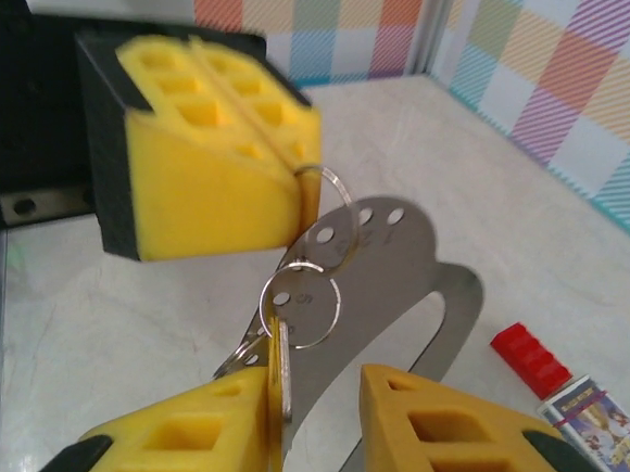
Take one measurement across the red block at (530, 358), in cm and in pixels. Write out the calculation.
Real span ≈ 3.2 cm
Opposite edges: (517, 371), (543, 347)
Span in the image = √((543 − 517)² + (371 − 347)²) = 35 px
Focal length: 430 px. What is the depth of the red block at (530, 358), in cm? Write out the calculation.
Distance = focal length × real span ÷ span in the image = 430 × 3.2 ÷ 35 = 39.3 cm
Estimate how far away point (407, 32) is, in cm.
82.5
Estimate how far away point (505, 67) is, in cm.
70.9
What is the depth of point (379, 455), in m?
0.07
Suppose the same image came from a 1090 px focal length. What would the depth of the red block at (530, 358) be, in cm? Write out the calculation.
Distance = focal length × real span ÷ span in the image = 1090 × 3.2 ÷ 35 = 99.7 cm
